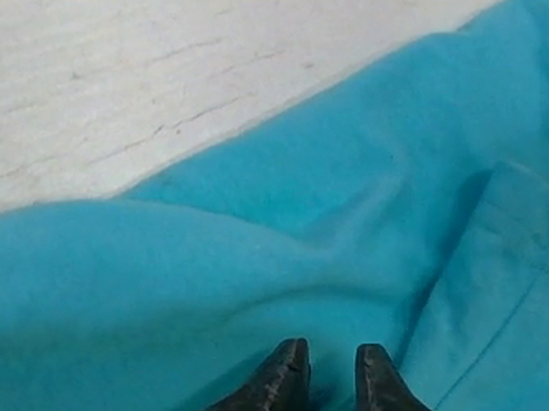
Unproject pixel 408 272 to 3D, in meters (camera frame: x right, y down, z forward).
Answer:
(0.038, 0.019, 0.178)

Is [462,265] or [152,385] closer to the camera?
[152,385]

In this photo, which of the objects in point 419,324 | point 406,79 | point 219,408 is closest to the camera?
point 219,408

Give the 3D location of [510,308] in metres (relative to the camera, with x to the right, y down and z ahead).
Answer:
(0.066, 0.028, 0.173)

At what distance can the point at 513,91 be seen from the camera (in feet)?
0.683

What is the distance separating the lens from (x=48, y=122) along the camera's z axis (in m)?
0.164

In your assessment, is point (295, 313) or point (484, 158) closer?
point (295, 313)

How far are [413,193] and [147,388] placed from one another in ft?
0.301

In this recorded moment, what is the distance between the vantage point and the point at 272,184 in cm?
17.1

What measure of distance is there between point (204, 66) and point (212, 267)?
60 mm

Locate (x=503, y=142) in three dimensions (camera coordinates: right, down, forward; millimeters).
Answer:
(74, -21, 204)

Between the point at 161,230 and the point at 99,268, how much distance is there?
16 mm

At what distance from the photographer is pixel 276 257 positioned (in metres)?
0.157

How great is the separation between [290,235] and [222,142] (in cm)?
3.0

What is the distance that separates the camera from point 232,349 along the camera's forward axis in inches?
6.15

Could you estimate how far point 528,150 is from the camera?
207 millimetres

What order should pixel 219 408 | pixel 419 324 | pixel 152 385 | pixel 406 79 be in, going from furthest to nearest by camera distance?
pixel 406 79 → pixel 419 324 → pixel 152 385 → pixel 219 408

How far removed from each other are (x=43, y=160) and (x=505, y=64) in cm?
14.2

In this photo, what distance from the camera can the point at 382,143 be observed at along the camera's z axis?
0.186 meters

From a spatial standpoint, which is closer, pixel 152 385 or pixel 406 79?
pixel 152 385

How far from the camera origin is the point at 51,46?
16.9cm

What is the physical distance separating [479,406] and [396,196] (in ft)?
0.207

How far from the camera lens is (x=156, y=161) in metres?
0.171
